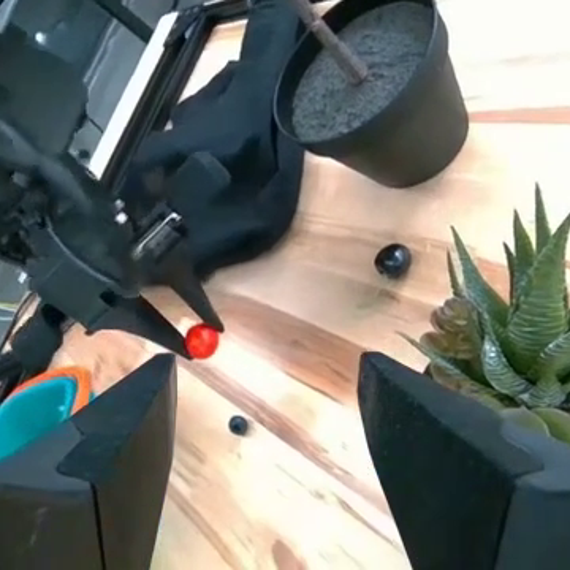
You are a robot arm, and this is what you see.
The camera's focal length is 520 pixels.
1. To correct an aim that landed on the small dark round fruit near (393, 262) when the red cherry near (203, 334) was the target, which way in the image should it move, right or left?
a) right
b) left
b)
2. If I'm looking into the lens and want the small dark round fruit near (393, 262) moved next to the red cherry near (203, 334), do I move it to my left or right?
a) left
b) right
b)
